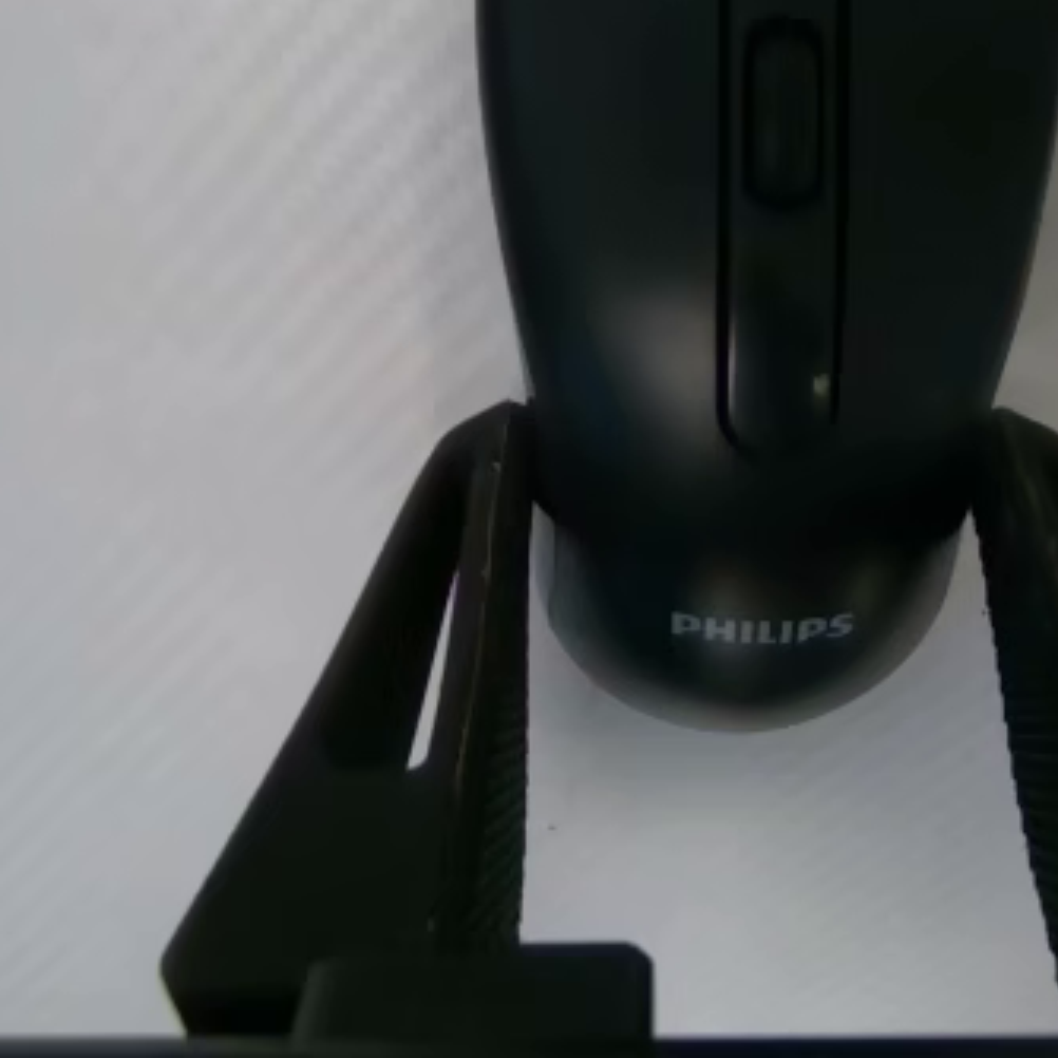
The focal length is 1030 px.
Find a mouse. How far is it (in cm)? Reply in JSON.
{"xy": [768, 80], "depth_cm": 9.4}
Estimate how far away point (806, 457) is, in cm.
10.4
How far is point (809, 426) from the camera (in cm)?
10.3
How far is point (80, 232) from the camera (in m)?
0.124
